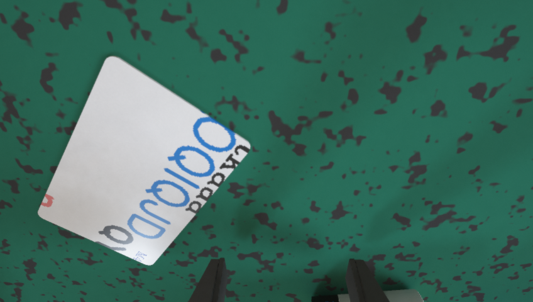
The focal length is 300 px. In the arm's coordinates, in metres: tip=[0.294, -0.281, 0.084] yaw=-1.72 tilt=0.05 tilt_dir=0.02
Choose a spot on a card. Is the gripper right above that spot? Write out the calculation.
Card: at (138, 165)
Where the gripper would land: (285, 249)
Offset right in the image ≈ -0.056 m
Offset up in the image ≈ 0.047 m
Image right, in the arm's axes = (cos(yaw), sin(yaw)) = (cos(-1.72), sin(-1.72)) = (-0.149, -0.989)
Image up, in the arm's axes = (-sin(yaw), cos(yaw)) = (0.989, -0.149)
Move = offset right × image right + offset up × image up = -0.056 × (-0.149, -0.989) + 0.047 × (0.989, -0.149) = (0.055, 0.048) m
Target = tip + move = (0.294, -0.281) + (0.055, 0.048) = (0.349, -0.233) m
Distance to move = √(0.055² + 0.048²) = 0.073 m
Lined up (within 0.02 m)? 0.073 ≥ 0.02, so no
